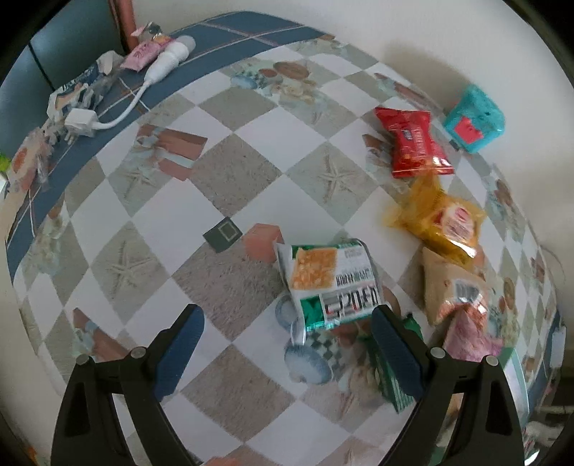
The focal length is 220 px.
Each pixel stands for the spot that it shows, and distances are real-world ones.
Between point (x=197, y=418) and point (x=320, y=324), the distance is 12.5 centimetres.
Measured from the camera, the closer of point (x=180, y=274) and point (x=320, y=324) is point (x=320, y=324).
Between point (x=131, y=333) and point (x=372, y=89), the one more in the foreground is point (x=131, y=333).
The depth at point (x=219, y=129) is 18.6 centimetres.
From the viewpoint of this photo, point (x=197, y=418) is 12.3 centimetres away.
The camera sees point (x=116, y=337) at a depth of 12.9 centimetres.
Straight-line distance, point (x=180, y=274) to point (x=219, y=129): 14.0 centimetres.
